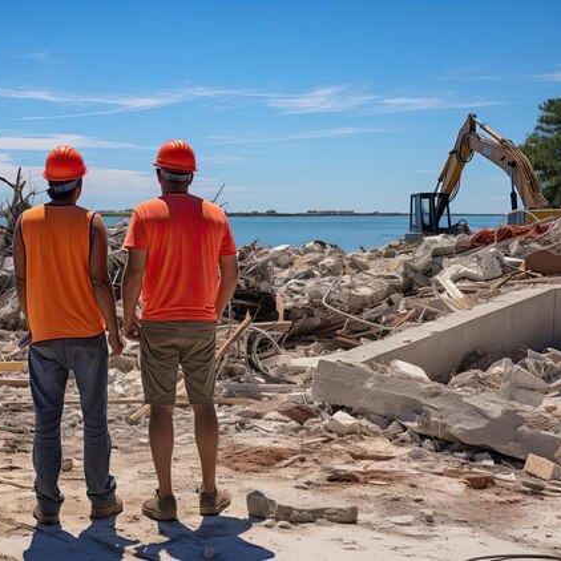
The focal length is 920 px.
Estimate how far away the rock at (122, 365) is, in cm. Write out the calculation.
Endpoints: (109, 360), (136, 367)
True span ~ 31.0 cm
Span in pixels = sqrt((136 - 109)**2 + (367 - 360)**2) = 28 px
Depth = focal length * true span / span in pixels = 920 * 31.0 / 28 = 1018.6 cm
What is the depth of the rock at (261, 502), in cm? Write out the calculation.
Endpoints: (246, 504), (277, 504)
True span ~ 17.4 cm
Span in pixels = 277 - 246 = 31 px
Depth = focal length * true span / span in pixels = 920 * 17.4 / 31 = 516.4 cm
